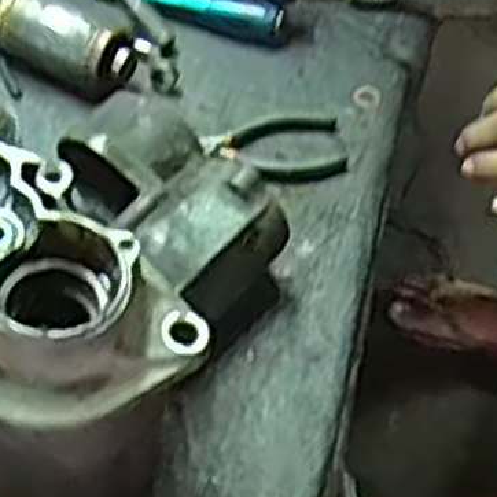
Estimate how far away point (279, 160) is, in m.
0.69
